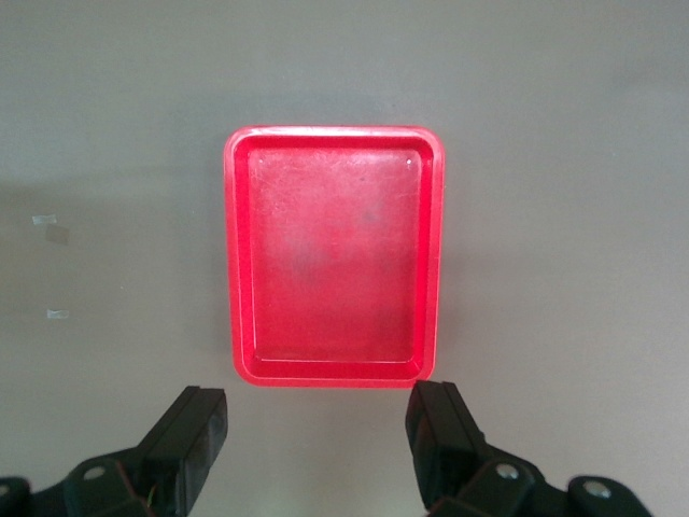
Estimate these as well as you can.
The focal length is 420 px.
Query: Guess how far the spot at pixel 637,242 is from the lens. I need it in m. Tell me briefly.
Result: I'd say 0.538 m.
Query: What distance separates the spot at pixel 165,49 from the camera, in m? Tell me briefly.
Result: 0.509 m.
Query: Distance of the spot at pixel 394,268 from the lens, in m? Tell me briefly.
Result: I'd estimate 0.553 m.
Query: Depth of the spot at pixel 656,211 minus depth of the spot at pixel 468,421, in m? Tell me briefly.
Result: Depth difference is 0.343 m.
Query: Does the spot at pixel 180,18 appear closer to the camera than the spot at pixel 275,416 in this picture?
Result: yes
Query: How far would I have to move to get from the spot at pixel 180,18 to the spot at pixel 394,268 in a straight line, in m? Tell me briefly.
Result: They're about 0.408 m apart.
